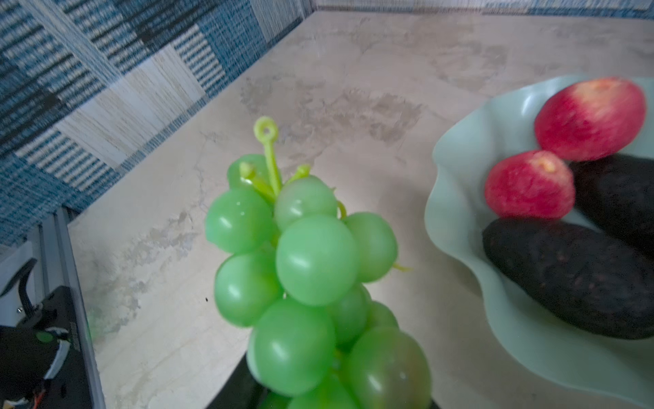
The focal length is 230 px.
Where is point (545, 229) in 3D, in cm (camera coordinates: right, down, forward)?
(14.8, 1.7, 15.2)

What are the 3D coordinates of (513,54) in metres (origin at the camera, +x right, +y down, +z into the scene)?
(0.262, -0.190, 0.316)

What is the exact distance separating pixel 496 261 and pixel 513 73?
26.5 centimetres

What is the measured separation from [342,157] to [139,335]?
31.0 cm

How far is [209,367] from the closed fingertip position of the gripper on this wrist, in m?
0.19

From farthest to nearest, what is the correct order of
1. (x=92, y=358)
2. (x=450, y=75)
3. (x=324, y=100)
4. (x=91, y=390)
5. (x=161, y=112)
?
(x=161, y=112) > (x=324, y=100) > (x=450, y=75) > (x=92, y=358) > (x=91, y=390)

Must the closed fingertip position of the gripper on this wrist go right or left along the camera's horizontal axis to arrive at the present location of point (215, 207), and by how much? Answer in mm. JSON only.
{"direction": "left", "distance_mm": 31}

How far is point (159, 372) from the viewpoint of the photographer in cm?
23.2

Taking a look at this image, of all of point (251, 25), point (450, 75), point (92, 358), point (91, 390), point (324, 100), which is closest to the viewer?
point (91, 390)

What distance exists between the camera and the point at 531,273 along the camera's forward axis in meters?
0.15

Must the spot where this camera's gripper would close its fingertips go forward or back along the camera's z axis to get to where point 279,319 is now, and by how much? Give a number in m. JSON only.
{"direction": "back", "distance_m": 0.037}

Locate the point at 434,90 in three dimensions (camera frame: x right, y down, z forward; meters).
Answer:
(0.156, -0.147, 0.324)

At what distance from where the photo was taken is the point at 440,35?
0.39m

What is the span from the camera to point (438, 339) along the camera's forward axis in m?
0.18

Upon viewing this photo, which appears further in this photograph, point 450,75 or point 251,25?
point 251,25

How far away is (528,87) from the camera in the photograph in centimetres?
20.5

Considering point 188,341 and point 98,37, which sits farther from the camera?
point 98,37

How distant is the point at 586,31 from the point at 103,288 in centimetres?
71.9

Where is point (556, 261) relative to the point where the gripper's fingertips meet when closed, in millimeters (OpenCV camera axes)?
(143, -16, 46)

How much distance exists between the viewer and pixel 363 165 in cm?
29.1

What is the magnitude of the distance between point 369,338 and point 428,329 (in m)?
0.15

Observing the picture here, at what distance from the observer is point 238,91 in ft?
1.61

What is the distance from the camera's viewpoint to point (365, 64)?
40.7 centimetres

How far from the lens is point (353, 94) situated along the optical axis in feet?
1.22

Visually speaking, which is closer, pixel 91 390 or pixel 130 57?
pixel 91 390

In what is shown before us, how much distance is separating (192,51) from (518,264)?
648 millimetres

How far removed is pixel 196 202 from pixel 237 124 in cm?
15.9
